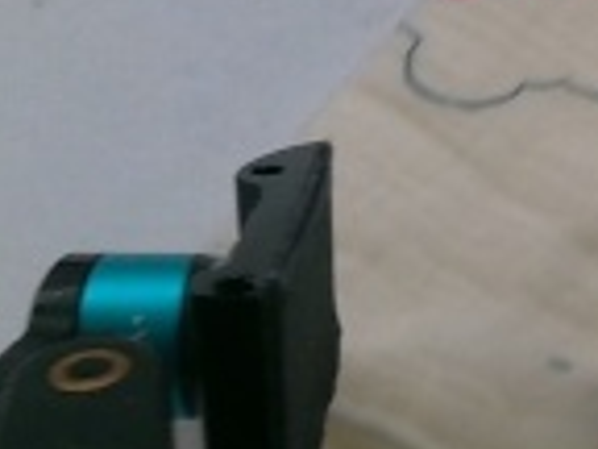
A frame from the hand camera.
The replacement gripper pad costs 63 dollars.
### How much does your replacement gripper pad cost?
The replacement gripper pad costs 63 dollars.

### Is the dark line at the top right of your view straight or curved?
The dark line is curved.

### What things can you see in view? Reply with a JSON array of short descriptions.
["black gripper part", "shiny teal cylinder", "copper-coloured ring", "beige cloth-like surface", "dark wavy line", "pale grey surface"]

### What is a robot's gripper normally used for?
Grasping and holding objects

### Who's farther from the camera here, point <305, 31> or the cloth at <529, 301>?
point <305, 31>

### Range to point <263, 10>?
approx. 7.2 inches

